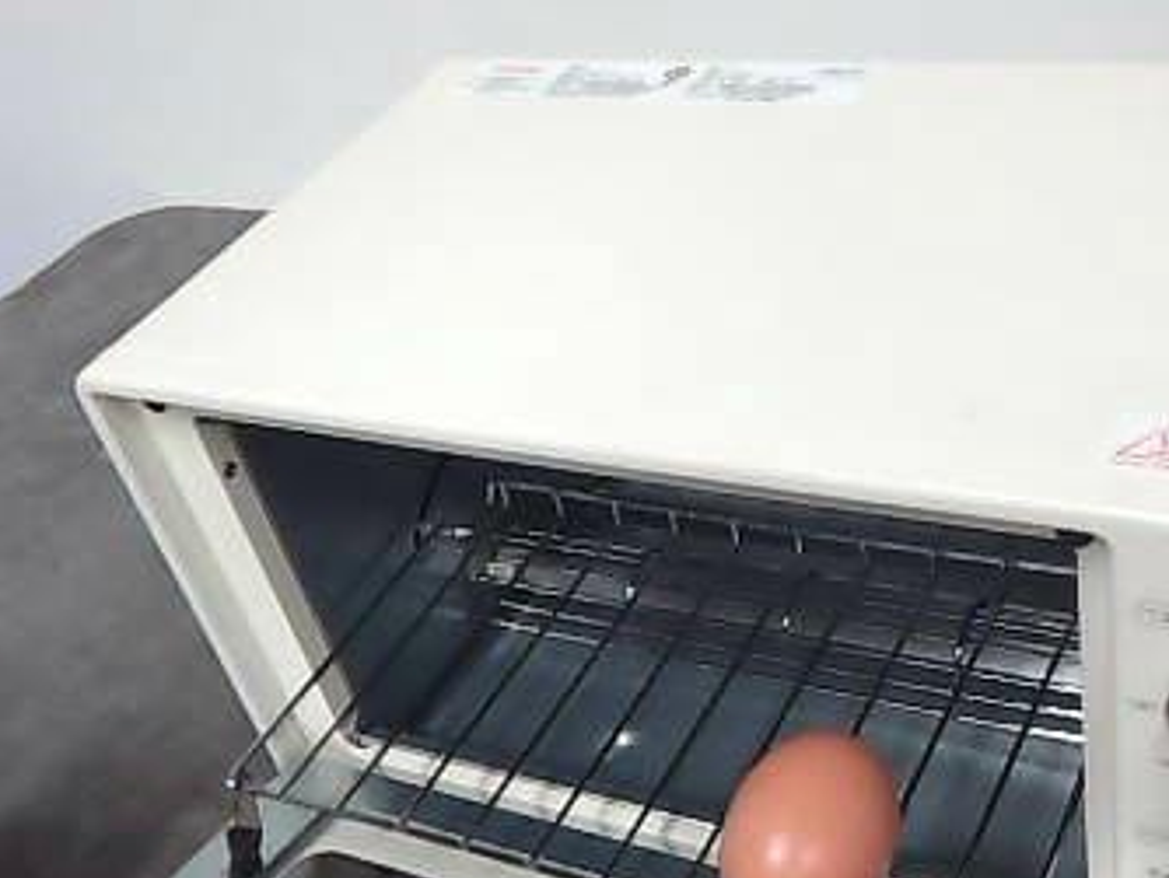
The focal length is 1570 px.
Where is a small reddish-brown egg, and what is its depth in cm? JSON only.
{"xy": [813, 834], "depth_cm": 41.0}
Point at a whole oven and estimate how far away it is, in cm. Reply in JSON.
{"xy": [964, 246], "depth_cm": 40.3}
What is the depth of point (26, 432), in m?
0.855
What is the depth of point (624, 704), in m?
0.580
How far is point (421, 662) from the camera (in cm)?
57.6
